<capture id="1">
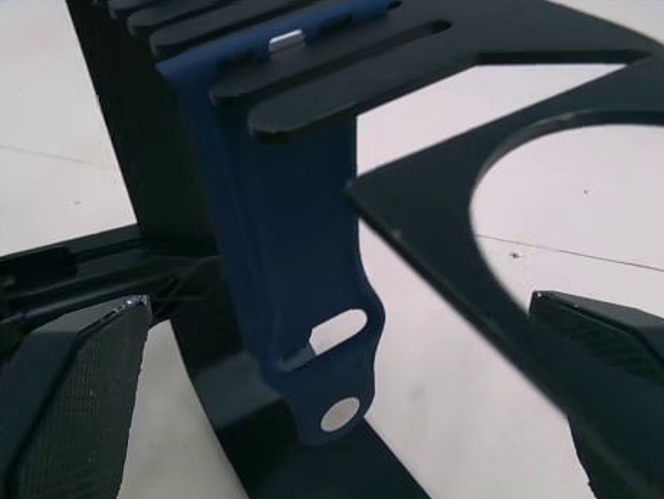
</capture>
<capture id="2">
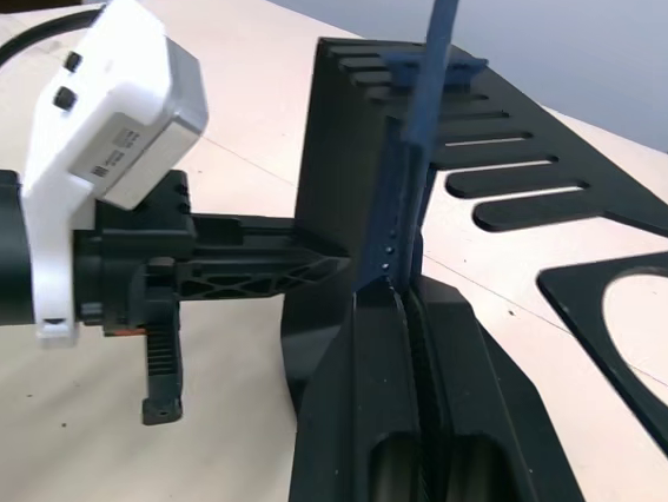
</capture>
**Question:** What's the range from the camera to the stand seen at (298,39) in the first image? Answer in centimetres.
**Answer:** 8.0 centimetres

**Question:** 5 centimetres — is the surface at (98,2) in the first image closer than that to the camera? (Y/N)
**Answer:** N

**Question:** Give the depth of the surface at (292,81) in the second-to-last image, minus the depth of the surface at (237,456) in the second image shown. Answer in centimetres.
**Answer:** -13.0 centimetres

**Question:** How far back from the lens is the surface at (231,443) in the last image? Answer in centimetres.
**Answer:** 21.1 centimetres

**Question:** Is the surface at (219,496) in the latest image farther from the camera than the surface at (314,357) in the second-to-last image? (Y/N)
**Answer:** Y

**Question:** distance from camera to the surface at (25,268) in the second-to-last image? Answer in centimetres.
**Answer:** 15.3 centimetres

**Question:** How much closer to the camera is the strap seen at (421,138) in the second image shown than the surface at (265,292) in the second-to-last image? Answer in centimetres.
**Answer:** 3.5 centimetres

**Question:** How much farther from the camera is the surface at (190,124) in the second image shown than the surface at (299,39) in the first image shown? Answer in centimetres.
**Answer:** 3.5 centimetres

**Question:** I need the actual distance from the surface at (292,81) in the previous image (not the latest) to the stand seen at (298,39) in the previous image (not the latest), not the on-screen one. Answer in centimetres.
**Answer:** 0.7 centimetres

